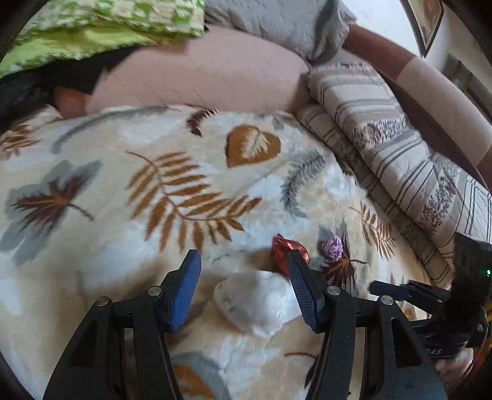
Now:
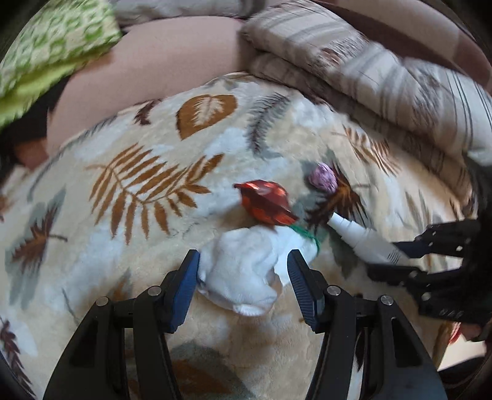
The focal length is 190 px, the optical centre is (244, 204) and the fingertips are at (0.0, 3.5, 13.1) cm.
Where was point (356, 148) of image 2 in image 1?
[364, 226]
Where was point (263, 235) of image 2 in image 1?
[282, 282]
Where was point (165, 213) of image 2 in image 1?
[202, 236]
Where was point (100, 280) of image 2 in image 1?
[124, 276]
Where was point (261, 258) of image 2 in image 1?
[278, 298]
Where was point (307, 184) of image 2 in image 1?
[318, 248]
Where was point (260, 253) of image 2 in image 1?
[278, 293]
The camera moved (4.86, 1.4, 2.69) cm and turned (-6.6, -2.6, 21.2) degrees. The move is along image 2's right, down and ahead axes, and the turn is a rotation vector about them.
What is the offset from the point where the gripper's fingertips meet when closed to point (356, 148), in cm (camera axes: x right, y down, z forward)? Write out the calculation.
Match in image 1: (364, 226)
Lens distortion: too large to triangulate
Depth by eye ≈ 26.8 cm
Right of the camera ≈ 18.7 cm
Down from the camera ≈ -9.4 cm
From the fingertips = (right, down, depth) - fingertips = (18.7, -9.4, 26.8) - (0.0, 3.5, 13.1) = (18.7, -12.9, 13.7) cm
Is that point where the fingertips would close? no
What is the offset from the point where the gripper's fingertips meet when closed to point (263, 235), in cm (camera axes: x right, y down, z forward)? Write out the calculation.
Match in image 1: (282, 282)
Lens distortion: too large to triangulate
Depth by eye ≈ 12.7 cm
Right of the camera = (x - centre x) × depth / focal length = (263 - 244) × 12.7 / 190 = 1.3 cm
Down from the camera = (y - centre y) × depth / focal length = (235 - 204) × 12.7 / 190 = 2.1 cm
From the fingertips = (right, down, depth) - fingertips = (1.3, 2.1, 12.7) - (0.0, 3.5, 13.1) = (1.3, -1.4, -0.4) cm
Is that point where the fingertips would close? maybe
